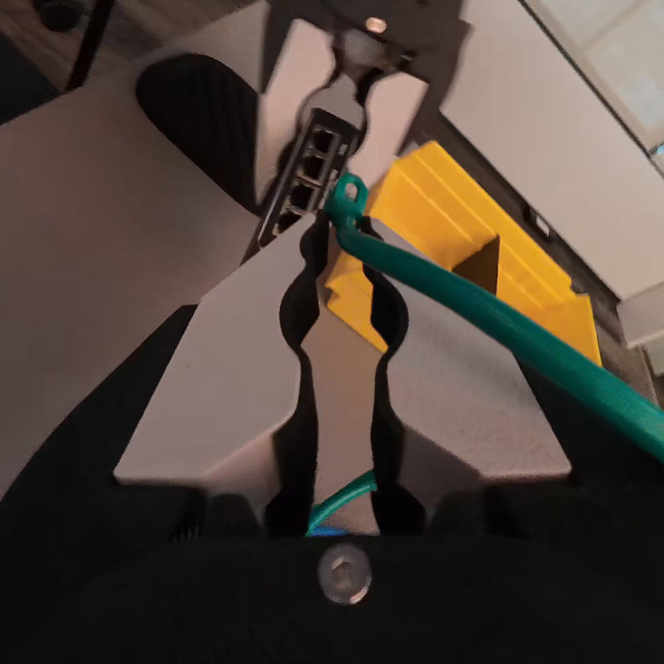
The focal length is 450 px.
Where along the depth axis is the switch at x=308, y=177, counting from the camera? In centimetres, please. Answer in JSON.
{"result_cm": 22.4}

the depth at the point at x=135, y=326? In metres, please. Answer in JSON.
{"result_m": 0.305}

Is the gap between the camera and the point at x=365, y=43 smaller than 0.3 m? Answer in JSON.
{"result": true}

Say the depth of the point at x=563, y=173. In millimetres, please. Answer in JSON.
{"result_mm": 2740}

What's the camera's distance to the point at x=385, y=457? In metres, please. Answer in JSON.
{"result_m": 0.083}

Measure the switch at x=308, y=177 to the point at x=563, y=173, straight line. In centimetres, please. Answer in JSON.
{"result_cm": 309.3}

